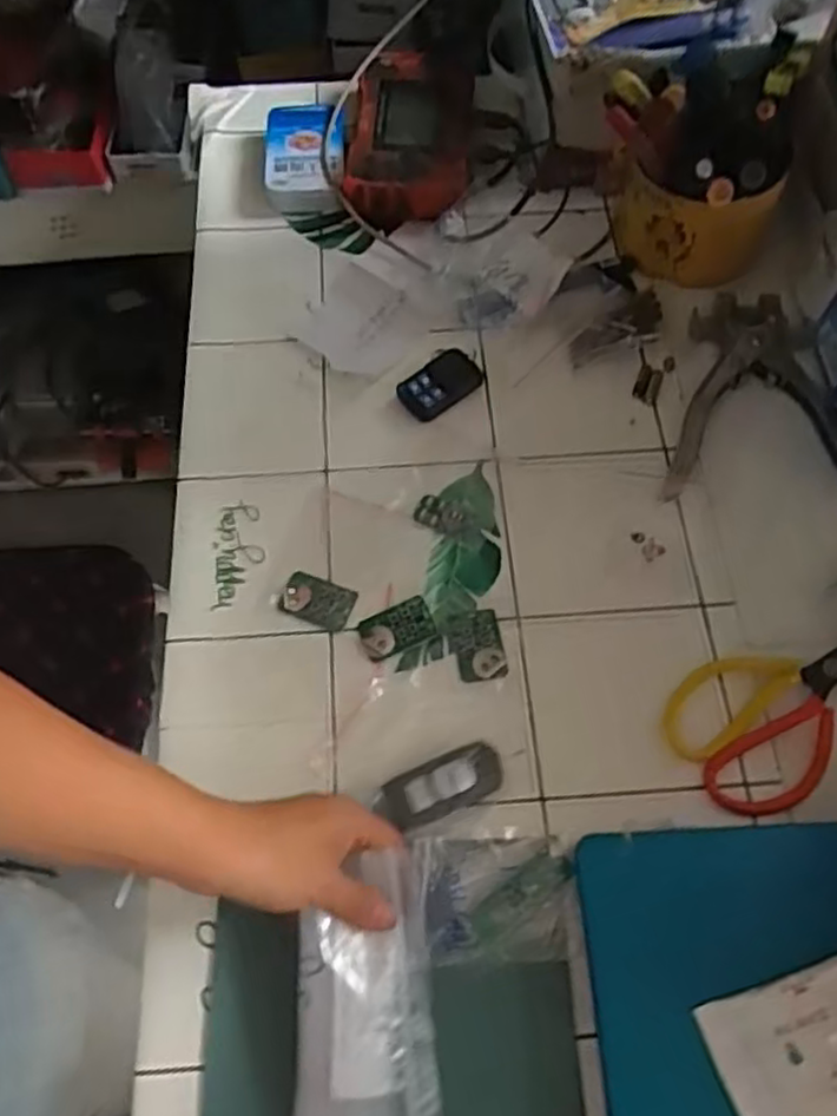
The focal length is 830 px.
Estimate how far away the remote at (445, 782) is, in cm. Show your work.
Edge pixels: (374, 811), (500, 757)
Actual size ≈ 7.8 cm
Apparent size = √((500 − 374)² + (811 − 757)²) = 137 px
Depth = focal length × actual size ÷ apparent size = 830 × 7.8 ÷ 137 = 47.3 cm
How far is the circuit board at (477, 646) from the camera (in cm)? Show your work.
Edge pixels: (467, 615), (483, 682)
Actual size ≈ 4.3 cm
Apparent size = √((483 − 467)² + (682 − 615)²) = 69 px
Depth = focal length × actual size ÷ apparent size = 830 × 4.3 ÷ 69 = 51.7 cm
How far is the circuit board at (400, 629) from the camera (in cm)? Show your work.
Edge pixels: (360, 645), (430, 614)
Actual size ≈ 4.8 cm
Apparent size = √((430 − 360)² + (645 − 614)²) = 77 px
Depth = focal length × actual size ÷ apparent size = 830 × 4.8 ÷ 77 = 51.7 cm
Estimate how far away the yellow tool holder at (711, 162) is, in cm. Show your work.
Edge pixels: (702, 37), (702, 288)
Actual size ≈ 18.1 cm
Apparent size = 288 − 37 = 251 px
Depth = focal length × actual size ÷ apparent size = 830 × 18.1 ÷ 251 = 59.9 cm
